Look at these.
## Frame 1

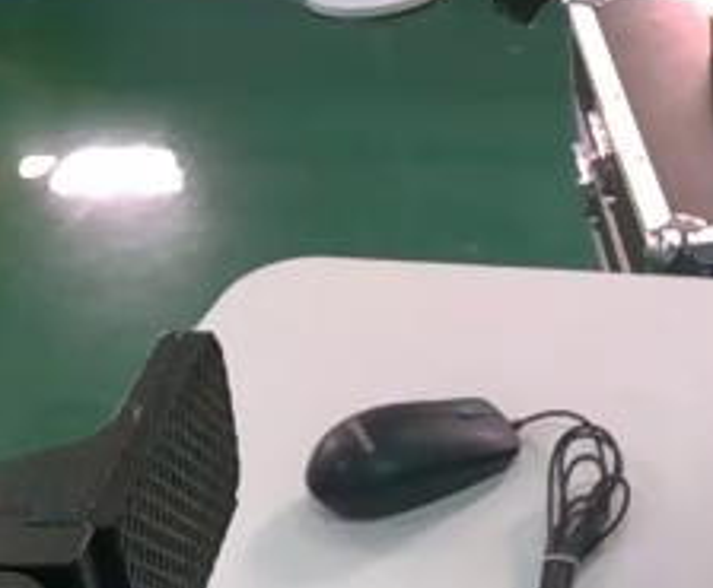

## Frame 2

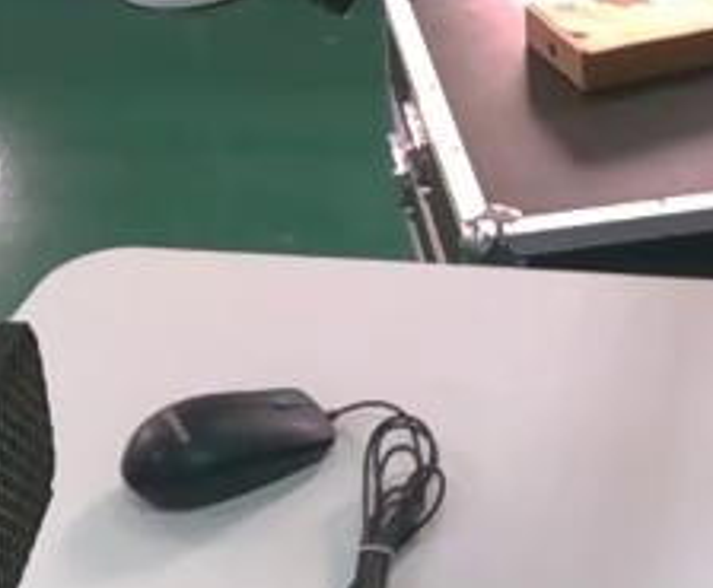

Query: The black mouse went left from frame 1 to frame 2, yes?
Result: yes
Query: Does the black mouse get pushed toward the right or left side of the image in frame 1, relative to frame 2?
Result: right
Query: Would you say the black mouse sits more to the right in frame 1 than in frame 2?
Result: yes
